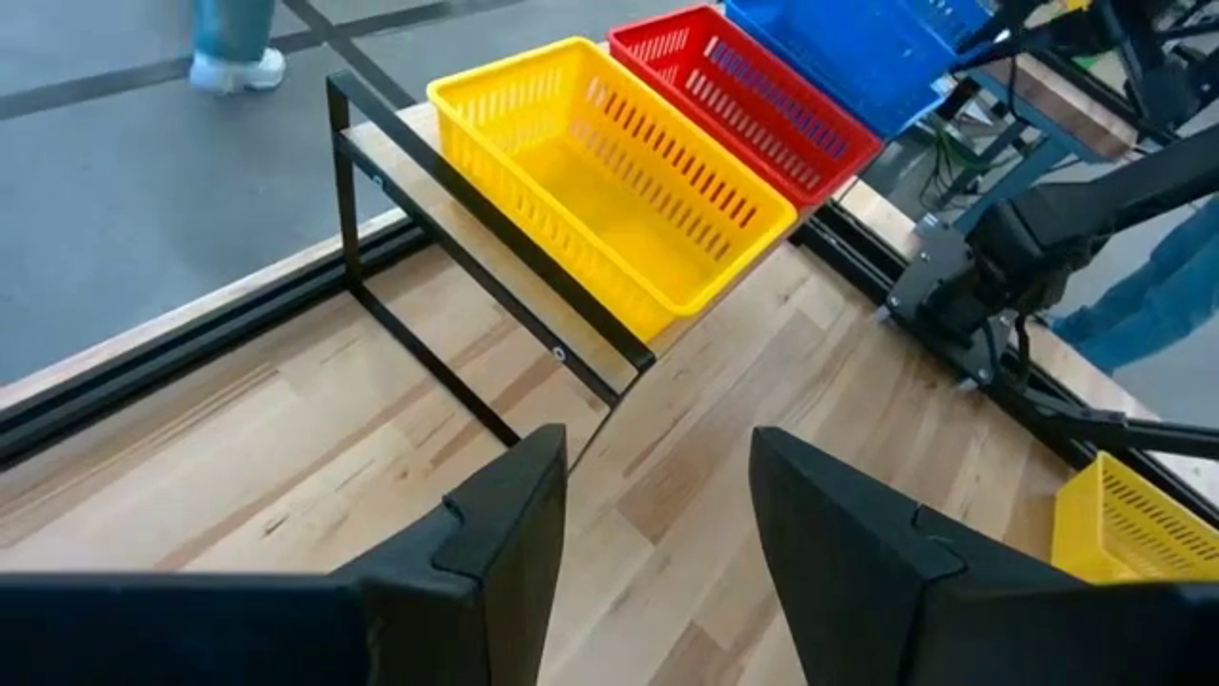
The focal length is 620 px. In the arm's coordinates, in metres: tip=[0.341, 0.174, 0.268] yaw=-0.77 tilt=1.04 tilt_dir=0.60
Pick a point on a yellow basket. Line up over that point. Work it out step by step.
Yellow basket: at (640, 206)
Spot straight below the gripper: below the picture
Gap right in the picture: about 0.047 m
Gap up in the picture: about 0.229 m
Picture right, in the arm's axes = (cos(yaw), sin(yaw)) = (cos(-0.77), sin(-0.77)) = (0.718, -0.696)
Picture up, in the arm's axes = (-sin(yaw), cos(yaw)) = (0.696, 0.718)
Move = gap right * picture right + gap up * picture up = 0.047 * (0.718, -0.696) + 0.229 * (0.696, 0.718) = (0.193, 0.132) m
New position = tip + move = (0.341, 0.174) + (0.193, 0.132) = (0.534, 0.306) m
Distance to move = sqrt(0.193^2 + 0.132^2) = 0.234 m
Lined up already (within 0.02 m)? 0.234 >= 0.02, so no
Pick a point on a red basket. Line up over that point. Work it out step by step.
Red basket: at (726, 82)
Spot straight below the gripper: below the picture
Gap right in the picture: about 0.107 m
Gap up in the picture: about 0.363 m
Picture right, in the arm's axes = (cos(yaw), sin(yaw)) = (cos(-0.77), sin(-0.77)) = (0.718, -0.696)
Picture up, in the arm's axes = (-sin(yaw), cos(yaw)) = (0.696, 0.718)
Move = gap right * picture right + gap up * picture up = 0.107 * (0.718, -0.696) + 0.363 * (0.696, 0.718) = (0.329, 0.186) m
New position = tip + move = (0.341, 0.174) + (0.329, 0.186) = (0.670, 0.360) m
Distance to move = sqrt(0.329^2 + 0.186^2) = 0.378 m
Lined up already (within 0.02 m)? 0.378 >= 0.02, so no
